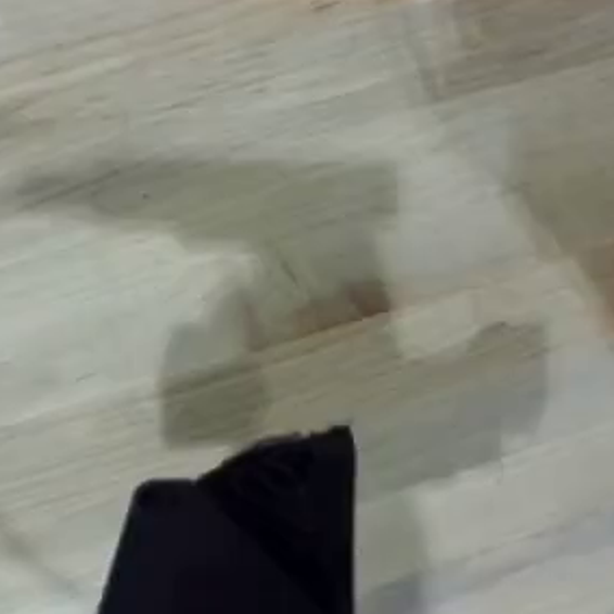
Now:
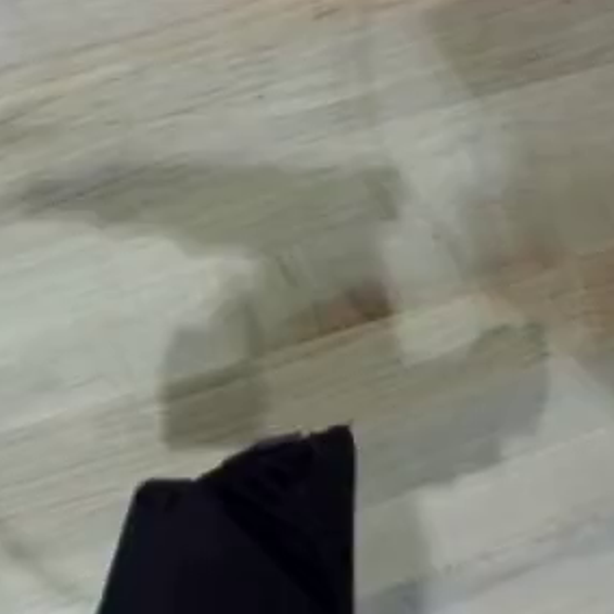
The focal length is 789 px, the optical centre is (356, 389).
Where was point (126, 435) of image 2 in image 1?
[125, 429]
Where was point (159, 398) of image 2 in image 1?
[158, 393]
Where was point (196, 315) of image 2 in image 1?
[195, 311]
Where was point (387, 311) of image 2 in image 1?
[386, 306]
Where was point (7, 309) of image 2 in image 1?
[5, 303]
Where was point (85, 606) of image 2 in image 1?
[84, 603]
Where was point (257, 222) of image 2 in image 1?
[255, 216]
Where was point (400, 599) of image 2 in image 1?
[398, 595]
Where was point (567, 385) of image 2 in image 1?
[566, 381]
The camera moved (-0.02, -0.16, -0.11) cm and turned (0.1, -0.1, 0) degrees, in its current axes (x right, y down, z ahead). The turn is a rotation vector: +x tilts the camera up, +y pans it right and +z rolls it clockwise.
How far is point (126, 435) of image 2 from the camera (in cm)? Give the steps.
Match in image 1: (125, 429)
Lens distortion: small
Without the rotation = (125, 429) rotated by (-0.1, 0.1, 0) degrees = (126, 430)
Parallax in y = 430 − 435 = -5 px, too small to triangulate
Estimated depth ≈ 38.3 cm
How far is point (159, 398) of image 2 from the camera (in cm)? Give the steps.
Match in image 1: (158, 393)
Lens distortion: small
Without the rotation = (158, 393) rotated by (-0.1, 0.1, 0) degrees = (159, 394)
Parallax in y = 394 − 398 = -4 px, too small to triangulate
Estimated depth ≈ 38.3 cm
